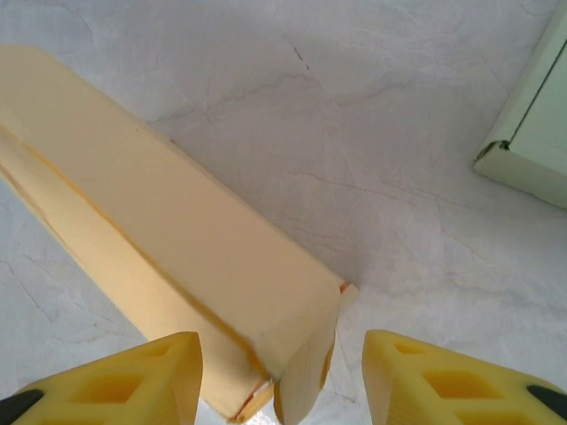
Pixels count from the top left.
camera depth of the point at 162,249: 106 mm
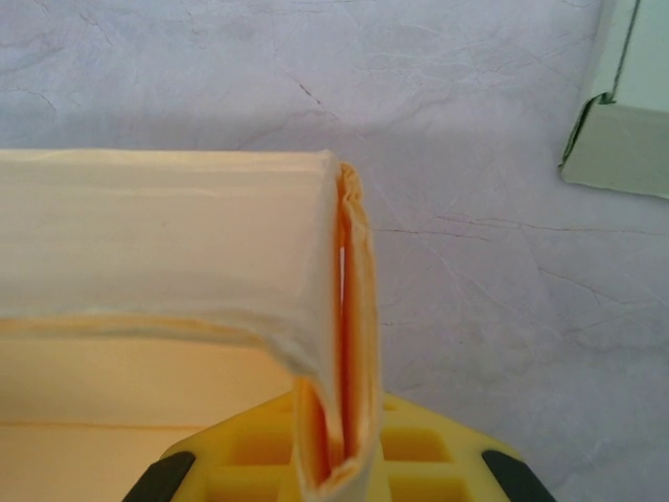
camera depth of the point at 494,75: 173 mm
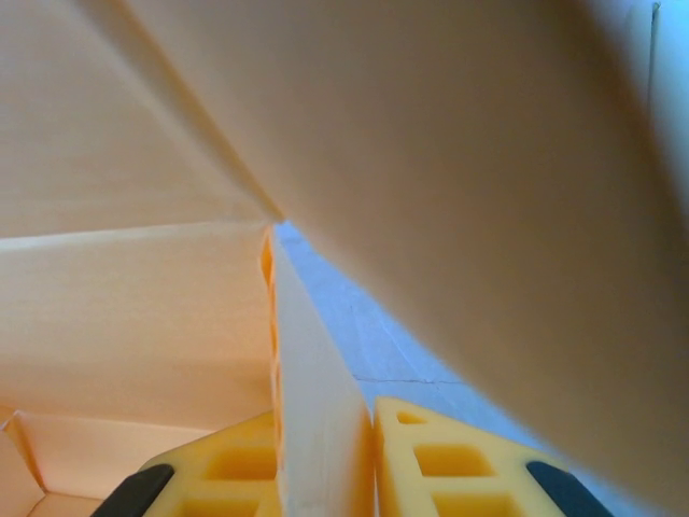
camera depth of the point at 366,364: 160 mm
